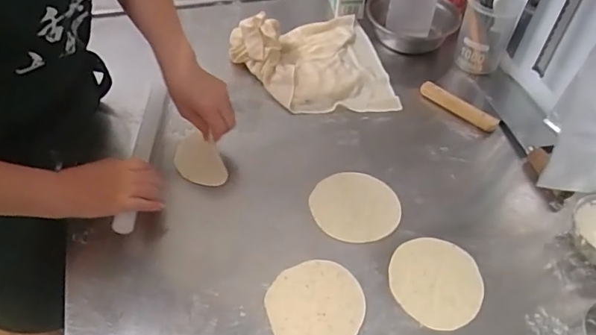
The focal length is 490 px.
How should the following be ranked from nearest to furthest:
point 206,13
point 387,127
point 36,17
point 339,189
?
point 36,17 → point 339,189 → point 387,127 → point 206,13

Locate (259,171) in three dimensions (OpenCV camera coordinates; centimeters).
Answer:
(-6.0, 0.7, 77.8)

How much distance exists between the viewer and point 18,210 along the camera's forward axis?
0.578 metres

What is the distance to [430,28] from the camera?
1047mm

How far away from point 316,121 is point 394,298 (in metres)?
0.338

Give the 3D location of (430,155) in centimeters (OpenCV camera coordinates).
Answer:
(21.6, -1.9, 78.4)

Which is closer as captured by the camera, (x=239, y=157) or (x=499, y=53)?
(x=239, y=157)

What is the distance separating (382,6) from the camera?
1.047m

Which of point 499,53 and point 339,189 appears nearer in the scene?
point 339,189

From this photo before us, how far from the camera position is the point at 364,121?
2.763 ft

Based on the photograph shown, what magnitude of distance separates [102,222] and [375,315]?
0.385 m

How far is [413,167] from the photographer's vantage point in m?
0.770

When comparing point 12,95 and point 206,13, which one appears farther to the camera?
point 206,13

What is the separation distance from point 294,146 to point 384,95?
7.91 inches

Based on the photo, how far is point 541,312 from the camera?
1.981 feet

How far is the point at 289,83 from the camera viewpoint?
0.876 m

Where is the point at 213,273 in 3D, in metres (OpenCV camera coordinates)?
(-0.112, 0.142, 0.655)

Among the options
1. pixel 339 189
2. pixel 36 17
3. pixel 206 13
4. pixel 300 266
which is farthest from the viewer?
pixel 206 13

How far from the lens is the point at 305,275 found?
0.631m

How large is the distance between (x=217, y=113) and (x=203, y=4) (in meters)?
0.450

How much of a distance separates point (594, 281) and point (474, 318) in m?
0.198

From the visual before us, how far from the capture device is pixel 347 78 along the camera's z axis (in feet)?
2.956

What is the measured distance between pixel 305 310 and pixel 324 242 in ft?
0.341
